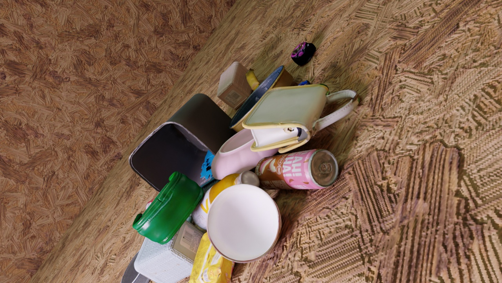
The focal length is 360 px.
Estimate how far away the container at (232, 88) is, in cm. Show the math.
Edge pixels: (247, 69), (220, 99)
Actual span ≈ 12.7 cm
Span in the image = √((247 - 220)² + (99 - 69)²) = 40 px
Distance from the camera = focal length · actual span / span in the image = 360 · 12.7 / 40 = 114.3 cm
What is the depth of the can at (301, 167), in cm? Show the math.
Edge pixels: (255, 169), (338, 169)
Actual span ≈ 13.1 cm
Span in the image = 338 - 255 = 83 px
Distance from the camera = focal length · actual span / span in the image = 360 · 13.1 / 83 = 56.8 cm
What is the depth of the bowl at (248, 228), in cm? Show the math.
Edge pixels: (243, 183), (243, 262)
Actual span ≈ 12.1 cm
Span in the image = 262 - 183 = 79 px
Distance from the camera = focal length · actual span / span in the image = 360 · 12.1 / 79 = 55.1 cm
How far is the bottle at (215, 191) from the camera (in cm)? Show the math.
Edge pixels: (193, 222), (253, 172)
Actual span ≈ 14.1 cm
Span in the image = √((253 - 193)² + (222 - 172)²) = 78 px
Distance from the camera = focal length · actual span / span in the image = 360 · 14.1 / 78 = 65.1 cm
